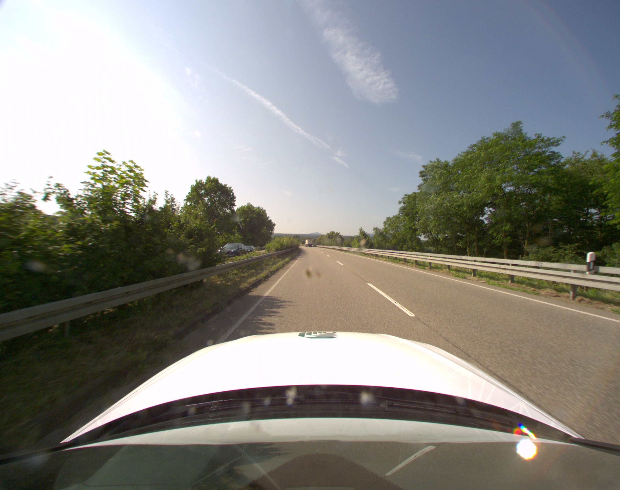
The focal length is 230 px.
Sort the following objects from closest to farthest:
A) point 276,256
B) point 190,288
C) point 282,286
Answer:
1. point 190,288
2. point 282,286
3. point 276,256

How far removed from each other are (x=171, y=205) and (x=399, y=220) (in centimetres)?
5149

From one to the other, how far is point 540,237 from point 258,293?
32145mm

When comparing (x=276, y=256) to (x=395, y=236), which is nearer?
(x=276, y=256)

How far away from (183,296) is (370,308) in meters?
4.57

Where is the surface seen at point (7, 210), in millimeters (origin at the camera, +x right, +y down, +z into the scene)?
(-3313, -347, 2501)

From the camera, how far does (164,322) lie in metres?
3.96

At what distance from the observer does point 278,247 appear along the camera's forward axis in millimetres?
22297

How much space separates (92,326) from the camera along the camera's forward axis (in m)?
3.64

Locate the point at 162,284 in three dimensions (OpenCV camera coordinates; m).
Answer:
(-3.25, 0.87, 4.96)

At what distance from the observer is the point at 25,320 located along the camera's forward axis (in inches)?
103

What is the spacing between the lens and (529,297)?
20.6ft

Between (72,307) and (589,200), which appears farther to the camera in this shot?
(589,200)

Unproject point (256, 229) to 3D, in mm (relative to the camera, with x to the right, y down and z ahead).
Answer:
(-19183, -4575, 77359)

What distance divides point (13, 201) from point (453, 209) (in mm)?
27785

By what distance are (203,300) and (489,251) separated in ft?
110

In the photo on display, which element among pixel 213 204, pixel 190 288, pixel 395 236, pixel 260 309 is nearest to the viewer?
pixel 260 309

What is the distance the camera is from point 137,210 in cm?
491

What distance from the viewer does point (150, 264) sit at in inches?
167

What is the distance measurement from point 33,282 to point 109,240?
91 cm

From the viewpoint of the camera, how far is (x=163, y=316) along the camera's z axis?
4331 mm

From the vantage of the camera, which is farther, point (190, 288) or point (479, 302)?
point (190, 288)

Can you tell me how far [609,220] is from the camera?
1580 centimetres
